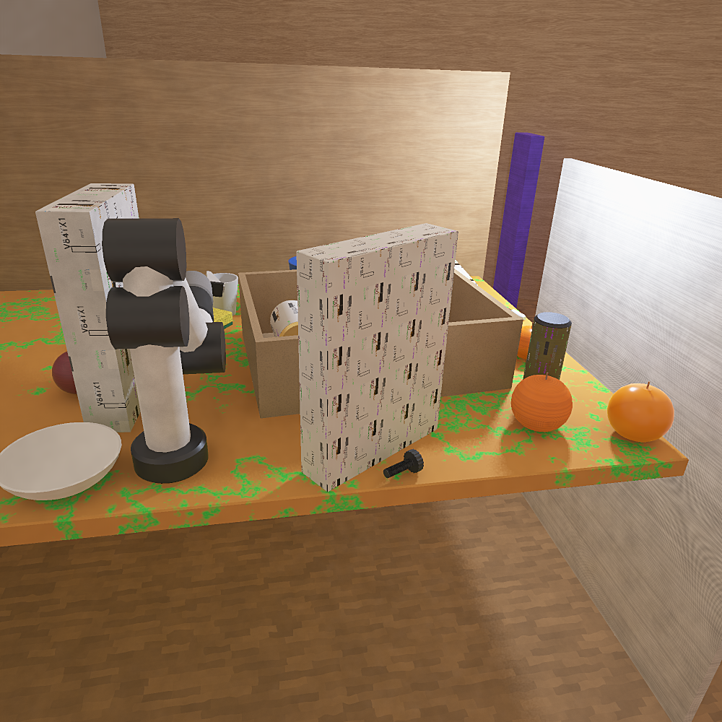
distance from the bolt at (409, 463) to the point at (93, 344) is roughly forty-two centimetres
The can at (547, 344) appears at a camera distance of eighty-one centimetres.
Measured from the camera, the box at (87, 299) is sixty-eight centimetres away.
The estimated distance from the box at (87, 299) to the bowl at (58, 460) is twenty centimetres.
